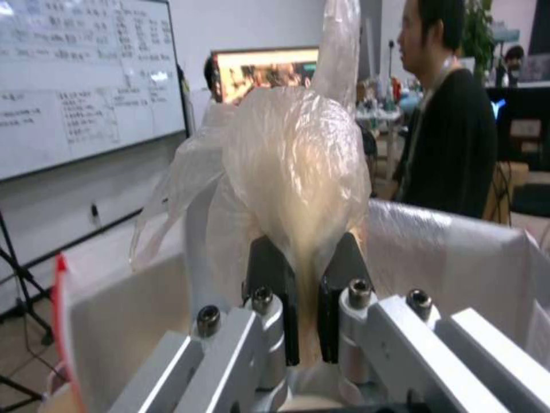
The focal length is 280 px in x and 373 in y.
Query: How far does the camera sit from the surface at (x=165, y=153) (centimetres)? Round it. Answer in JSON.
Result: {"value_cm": 295}
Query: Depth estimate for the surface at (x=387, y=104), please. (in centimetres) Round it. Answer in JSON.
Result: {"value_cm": 266}
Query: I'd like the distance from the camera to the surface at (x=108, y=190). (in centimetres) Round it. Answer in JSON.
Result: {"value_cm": 249}
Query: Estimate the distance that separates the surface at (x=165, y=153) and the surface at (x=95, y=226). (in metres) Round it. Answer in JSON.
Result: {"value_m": 0.87}
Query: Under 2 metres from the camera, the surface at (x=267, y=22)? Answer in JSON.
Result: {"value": false}
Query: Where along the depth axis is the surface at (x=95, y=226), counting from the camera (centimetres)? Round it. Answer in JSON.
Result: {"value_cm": 243}
